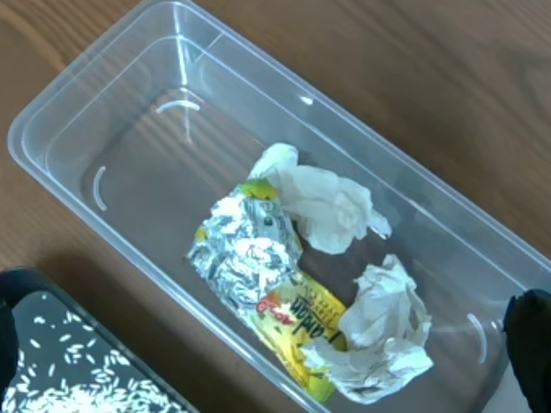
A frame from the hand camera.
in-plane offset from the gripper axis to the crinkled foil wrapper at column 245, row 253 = left: 1 cm, then down: 13 cm
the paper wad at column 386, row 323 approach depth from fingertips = 16 cm
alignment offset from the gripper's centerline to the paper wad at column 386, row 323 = right: 8 cm, then down: 17 cm
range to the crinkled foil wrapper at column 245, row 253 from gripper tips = 22 cm
